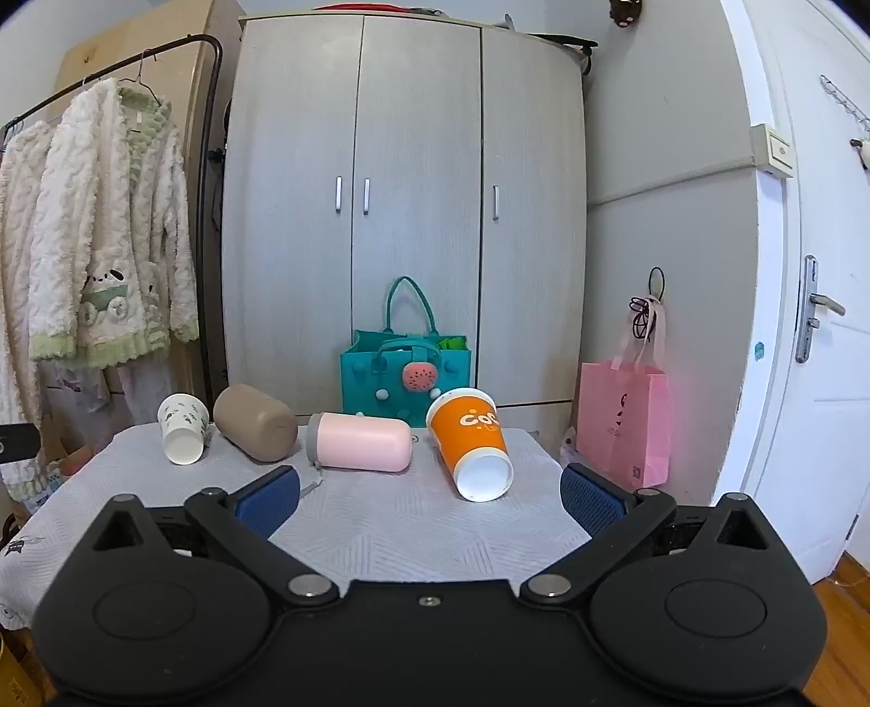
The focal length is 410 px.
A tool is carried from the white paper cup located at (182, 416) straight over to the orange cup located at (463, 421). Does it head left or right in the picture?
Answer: Right.
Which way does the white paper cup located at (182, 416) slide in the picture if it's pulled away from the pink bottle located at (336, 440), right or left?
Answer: Left.
